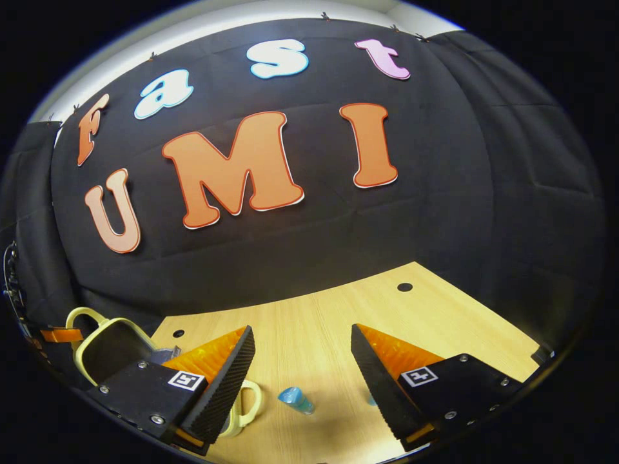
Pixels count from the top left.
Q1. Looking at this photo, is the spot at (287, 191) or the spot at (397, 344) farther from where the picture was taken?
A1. The spot at (287, 191)

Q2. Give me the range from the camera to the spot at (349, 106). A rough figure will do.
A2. Approximately 0.51 metres

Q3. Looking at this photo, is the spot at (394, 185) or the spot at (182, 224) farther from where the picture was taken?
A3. The spot at (394, 185)

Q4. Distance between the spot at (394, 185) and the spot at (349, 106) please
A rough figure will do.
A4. Approximately 0.32 metres

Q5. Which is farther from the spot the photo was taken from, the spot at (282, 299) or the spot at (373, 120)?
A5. The spot at (282, 299)

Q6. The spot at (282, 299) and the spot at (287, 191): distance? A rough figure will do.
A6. Approximately 0.44 metres

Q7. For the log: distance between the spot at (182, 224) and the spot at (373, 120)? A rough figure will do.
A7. Approximately 0.69 metres

